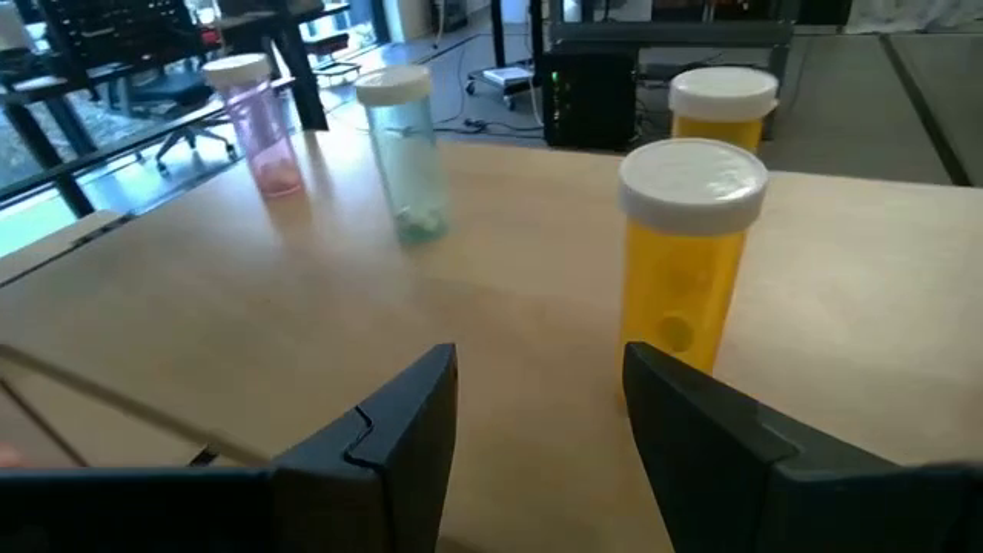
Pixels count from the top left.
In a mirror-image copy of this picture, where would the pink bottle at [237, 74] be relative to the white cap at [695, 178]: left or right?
right
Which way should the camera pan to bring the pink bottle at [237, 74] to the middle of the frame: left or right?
left
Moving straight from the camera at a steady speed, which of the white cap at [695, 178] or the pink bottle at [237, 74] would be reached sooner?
the white cap
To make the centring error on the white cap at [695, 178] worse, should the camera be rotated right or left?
left
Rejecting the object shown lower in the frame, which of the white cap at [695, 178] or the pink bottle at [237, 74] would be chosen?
the pink bottle
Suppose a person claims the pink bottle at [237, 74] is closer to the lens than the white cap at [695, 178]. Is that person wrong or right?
wrong
